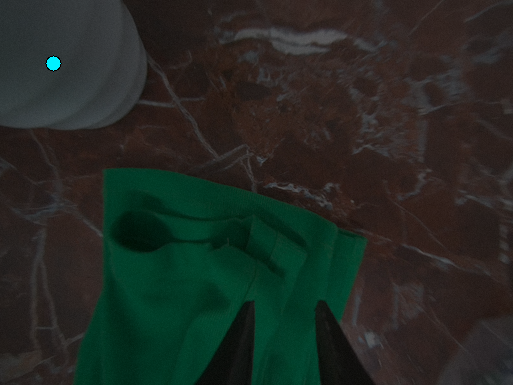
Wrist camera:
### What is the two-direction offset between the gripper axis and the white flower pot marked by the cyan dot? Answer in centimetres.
Left 10.4 cm, then up 9.2 cm

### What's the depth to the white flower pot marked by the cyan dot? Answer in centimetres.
9.7 cm

